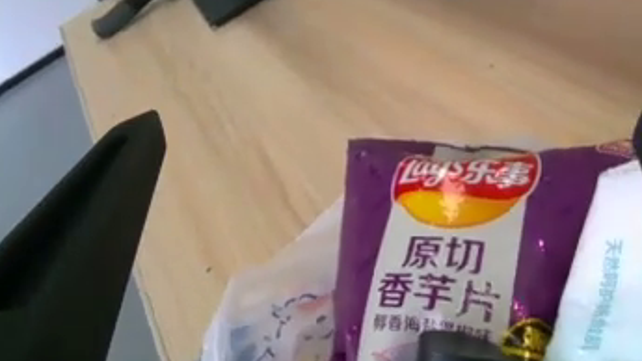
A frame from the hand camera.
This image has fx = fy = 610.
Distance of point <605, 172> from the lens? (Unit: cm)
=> 26.5 centimetres
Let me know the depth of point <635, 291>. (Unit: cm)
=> 20.9 centimetres
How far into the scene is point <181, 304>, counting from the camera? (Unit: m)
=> 0.446 metres
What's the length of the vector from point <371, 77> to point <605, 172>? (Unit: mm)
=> 321 millimetres
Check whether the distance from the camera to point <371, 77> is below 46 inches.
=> yes
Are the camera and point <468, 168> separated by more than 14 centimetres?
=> yes
